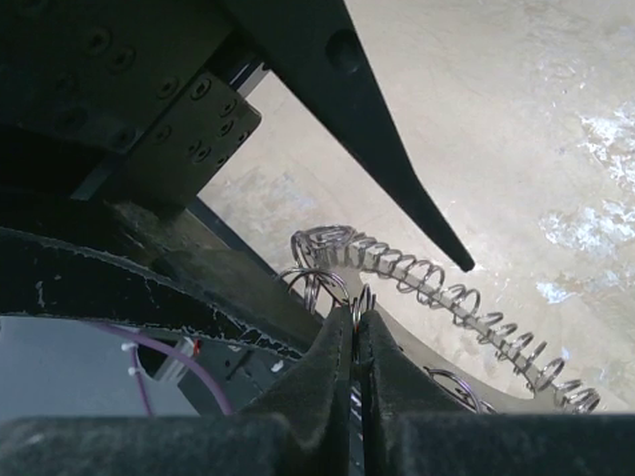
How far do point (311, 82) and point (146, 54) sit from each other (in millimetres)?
33

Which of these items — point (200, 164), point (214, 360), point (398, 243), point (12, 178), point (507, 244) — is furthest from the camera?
point (214, 360)

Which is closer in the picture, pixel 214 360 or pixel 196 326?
pixel 196 326

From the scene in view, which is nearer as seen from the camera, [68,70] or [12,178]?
[68,70]

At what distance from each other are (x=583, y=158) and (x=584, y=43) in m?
0.104

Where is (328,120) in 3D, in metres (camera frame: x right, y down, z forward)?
(0.003, -0.025, 0.115)

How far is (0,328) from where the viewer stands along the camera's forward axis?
73.8 cm

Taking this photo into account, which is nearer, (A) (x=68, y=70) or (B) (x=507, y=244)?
(A) (x=68, y=70)

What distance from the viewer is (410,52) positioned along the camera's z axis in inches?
20.43

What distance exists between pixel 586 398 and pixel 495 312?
0.095 meters

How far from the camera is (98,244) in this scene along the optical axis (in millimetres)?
108

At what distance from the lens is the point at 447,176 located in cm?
46.3

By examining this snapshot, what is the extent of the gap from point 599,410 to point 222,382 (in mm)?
343

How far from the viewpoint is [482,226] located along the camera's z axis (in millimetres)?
434

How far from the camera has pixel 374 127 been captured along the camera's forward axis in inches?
4.72

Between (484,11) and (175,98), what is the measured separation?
1.459 ft

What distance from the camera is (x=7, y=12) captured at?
81mm

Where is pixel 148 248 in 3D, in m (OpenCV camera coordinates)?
(-0.037, 0.003, 0.119)

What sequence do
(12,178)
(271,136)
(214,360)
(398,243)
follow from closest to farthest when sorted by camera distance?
(12,178) → (398,243) → (214,360) → (271,136)

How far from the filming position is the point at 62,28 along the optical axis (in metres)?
0.090

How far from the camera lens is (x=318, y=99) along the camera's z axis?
0.111 m

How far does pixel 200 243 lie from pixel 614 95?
0.390 m

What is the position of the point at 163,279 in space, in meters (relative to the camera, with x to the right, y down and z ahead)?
(-0.034, 0.009, 0.120)
